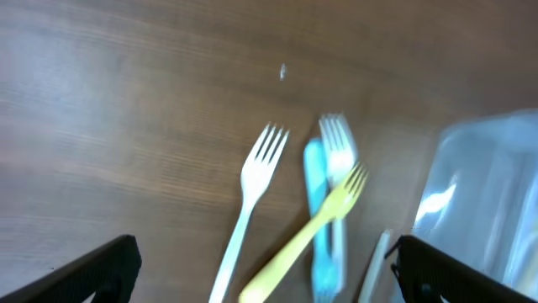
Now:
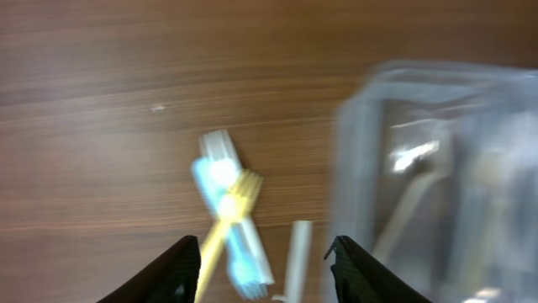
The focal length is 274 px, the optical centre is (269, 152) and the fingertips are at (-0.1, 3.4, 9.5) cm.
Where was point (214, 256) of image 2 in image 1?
[302, 252]
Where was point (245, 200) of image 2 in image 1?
[348, 198]
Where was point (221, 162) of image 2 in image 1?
[340, 153]
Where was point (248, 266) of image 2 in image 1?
[329, 268]
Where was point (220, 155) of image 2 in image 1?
[341, 145]
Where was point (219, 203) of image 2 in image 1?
[324, 196]
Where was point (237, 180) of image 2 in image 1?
[346, 175]
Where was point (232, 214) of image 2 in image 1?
[334, 210]
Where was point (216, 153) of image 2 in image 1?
[337, 142]
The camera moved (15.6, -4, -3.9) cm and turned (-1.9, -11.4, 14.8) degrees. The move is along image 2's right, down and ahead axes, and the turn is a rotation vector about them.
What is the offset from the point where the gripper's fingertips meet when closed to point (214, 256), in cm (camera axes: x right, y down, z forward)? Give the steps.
Match in image 1: (302, 252)
Lens distortion: small
Without the rotation = (302, 252) rotated by (1.9, 11.4, -14.8) degrees = (383, 228)
Disparity in x = 383 - 214 = 169 px
Pixels from centre = 383 - 269 = 114 px
Depth = (focal length * move right - pixels from centre * move ahead) / disparity = (274 * 15.6 - 114 * (-3.9)) / 169 = (4274.4 - (-444.6)) / 169 = 4719 / 169 = 27.9 cm
Right of the camera = (x - centre x) * depth / focal length = (214 - 269) * 27.9 / 274 = -5.6 cm
Down from the camera = (y - centre y) * depth / focal length = (256 - 152) * 27.9 / 274 = 10.6 cm
From the fingertips = (right, down, depth) - fingertips = (-5.6, 10.6, 27.9) - (-0.1, 3.4, 9.5) = (-5.5, 7.2, 18.4) cm
Between the fingers? no
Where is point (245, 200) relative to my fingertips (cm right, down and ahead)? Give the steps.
Match in image 1: (348, 198)
Lens distortion: small
Without the rotation = (348, 198) rotated by (1.9, 11.4, -14.8) degrees = (420, 161)
Disparity in x = 420 - 245 = 175 px
Pixels from centre = 420 - 269 = 151 px
Depth = (focal length * move right - pixels from centre * move ahead) / disparity = (274 * 15.6 - 151 * (-3.9)) / 175 = (4274.4 - (-588.9)) / 175 = 4863.3 / 175 = 27.8 cm
Right of the camera = (x - centre x) * depth / focal length = (245 - 269) * 27.8 / 274 = -2.4 cm
Down from the camera = (y - centre y) * depth / focal length = (200 - 152) * 27.8 / 274 = 4.9 cm
From the fingertips = (right, down, depth) - fingertips = (-2.4, 4.9, 27.8) - (-0.1, 3.4, 9.5) = (-2.3, 1.5, 18.3) cm
Between the fingers? no
